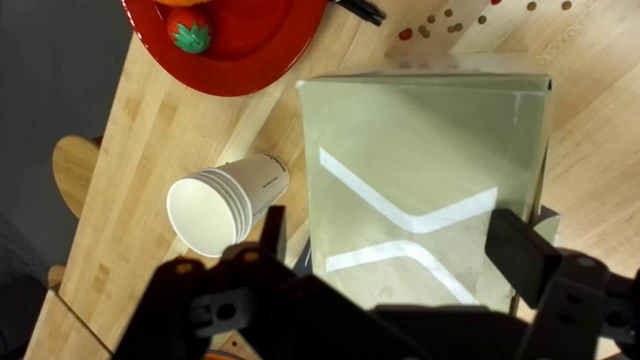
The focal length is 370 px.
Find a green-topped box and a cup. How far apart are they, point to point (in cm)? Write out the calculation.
Green-topped box: pixel (427, 126), depth: about 16.9 cm
Cup: pixel (221, 198), depth: about 31.4 cm
Offset in the image plane: about 14.0 cm
Depth offset = 31.4 - 16.9 = 14.5 cm
Distance = sqrt(offset in the image plane^2 + depth offset^2) = sqrt(14.0^2 + 14.5^2) = 20.2 cm
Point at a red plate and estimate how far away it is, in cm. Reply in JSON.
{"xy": [263, 29], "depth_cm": 36.1}
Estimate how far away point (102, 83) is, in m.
1.85
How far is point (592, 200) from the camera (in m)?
0.29
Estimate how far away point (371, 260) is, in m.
0.21
